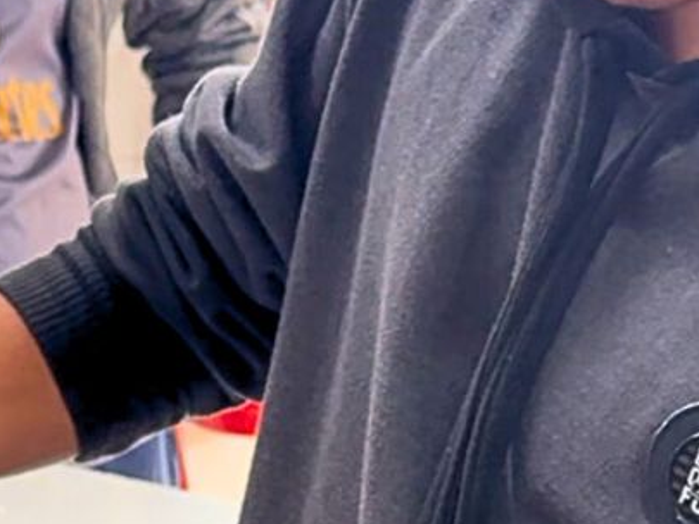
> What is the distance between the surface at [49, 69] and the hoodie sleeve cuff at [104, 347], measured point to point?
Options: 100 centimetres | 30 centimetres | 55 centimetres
100 centimetres
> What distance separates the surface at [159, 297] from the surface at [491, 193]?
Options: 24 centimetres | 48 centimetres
24 centimetres
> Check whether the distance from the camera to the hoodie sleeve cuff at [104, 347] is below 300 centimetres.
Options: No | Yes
Yes
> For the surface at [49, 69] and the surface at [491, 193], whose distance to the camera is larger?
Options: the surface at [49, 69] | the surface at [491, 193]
the surface at [49, 69]
